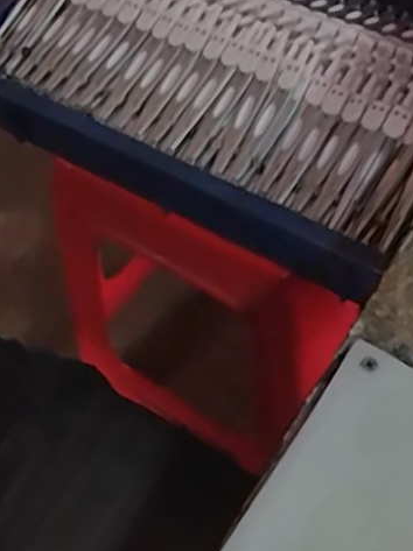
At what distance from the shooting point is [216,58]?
21.90 inches

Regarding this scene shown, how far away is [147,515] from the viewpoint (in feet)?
1.225

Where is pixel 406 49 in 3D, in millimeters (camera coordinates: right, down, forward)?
(142, -161, 531)

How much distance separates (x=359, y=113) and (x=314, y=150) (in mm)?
41

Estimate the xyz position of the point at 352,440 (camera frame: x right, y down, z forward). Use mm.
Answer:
(53, 60, 272)

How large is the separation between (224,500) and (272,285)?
209 mm

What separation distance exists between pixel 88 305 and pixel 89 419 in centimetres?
32.7

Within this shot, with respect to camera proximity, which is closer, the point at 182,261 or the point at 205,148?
the point at 205,148

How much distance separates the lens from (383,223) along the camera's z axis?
491 millimetres

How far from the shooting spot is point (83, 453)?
1.303 feet

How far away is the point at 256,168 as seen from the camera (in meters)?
0.532

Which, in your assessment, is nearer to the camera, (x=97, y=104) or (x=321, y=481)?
(x=321, y=481)

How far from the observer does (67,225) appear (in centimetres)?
70.3

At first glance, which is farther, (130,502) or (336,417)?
(130,502)

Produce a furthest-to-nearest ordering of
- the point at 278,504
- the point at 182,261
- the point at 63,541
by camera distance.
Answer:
1. the point at 182,261
2. the point at 63,541
3. the point at 278,504

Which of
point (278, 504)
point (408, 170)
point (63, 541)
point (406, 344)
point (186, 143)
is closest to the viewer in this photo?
point (278, 504)

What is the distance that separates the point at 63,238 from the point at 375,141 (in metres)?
0.329

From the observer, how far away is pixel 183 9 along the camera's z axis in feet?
1.951

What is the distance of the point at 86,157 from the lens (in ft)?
1.925

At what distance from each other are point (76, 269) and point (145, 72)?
0.757 feet

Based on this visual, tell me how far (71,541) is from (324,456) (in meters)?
0.158

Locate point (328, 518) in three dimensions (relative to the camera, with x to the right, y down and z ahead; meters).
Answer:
(0.041, 0.081, 0.252)

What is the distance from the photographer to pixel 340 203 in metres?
0.507
